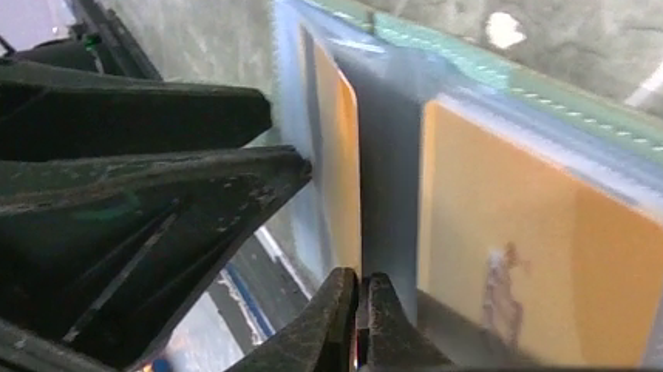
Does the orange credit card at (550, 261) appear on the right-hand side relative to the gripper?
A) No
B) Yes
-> B
